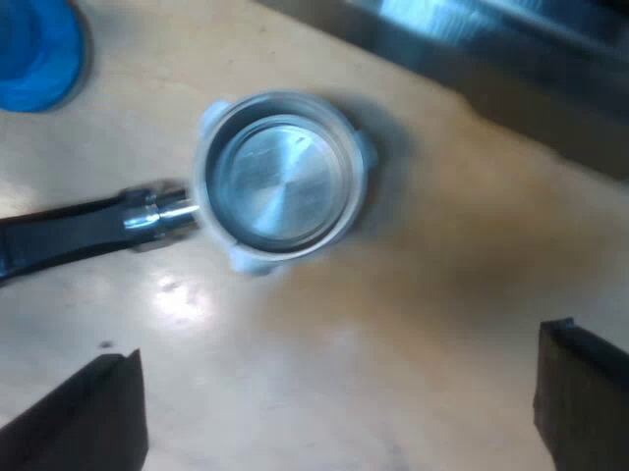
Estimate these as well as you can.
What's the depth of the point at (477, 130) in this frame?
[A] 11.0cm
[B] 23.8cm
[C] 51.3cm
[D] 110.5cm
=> B
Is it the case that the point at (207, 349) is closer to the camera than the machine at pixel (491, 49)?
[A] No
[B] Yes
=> A
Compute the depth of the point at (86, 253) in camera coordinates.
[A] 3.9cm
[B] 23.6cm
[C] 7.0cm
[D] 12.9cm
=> B
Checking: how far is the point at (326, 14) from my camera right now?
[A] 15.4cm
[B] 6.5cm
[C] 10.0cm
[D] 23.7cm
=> D
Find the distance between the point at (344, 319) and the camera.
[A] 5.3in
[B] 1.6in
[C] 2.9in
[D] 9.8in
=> D
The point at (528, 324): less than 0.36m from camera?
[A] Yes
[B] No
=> A
